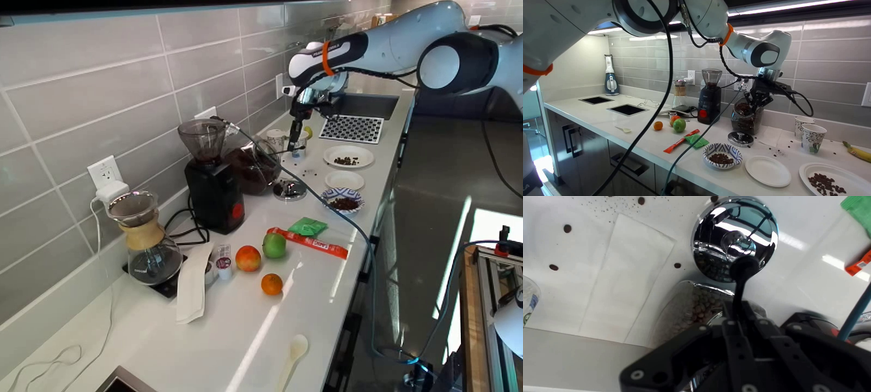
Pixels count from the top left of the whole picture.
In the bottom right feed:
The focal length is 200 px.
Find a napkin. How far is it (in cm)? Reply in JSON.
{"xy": [631, 275], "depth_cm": 30.9}
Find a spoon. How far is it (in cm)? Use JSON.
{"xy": [745, 267], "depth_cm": 13.5}
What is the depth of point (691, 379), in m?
0.113
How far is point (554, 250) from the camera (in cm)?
27.2
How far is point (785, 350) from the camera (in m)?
0.093
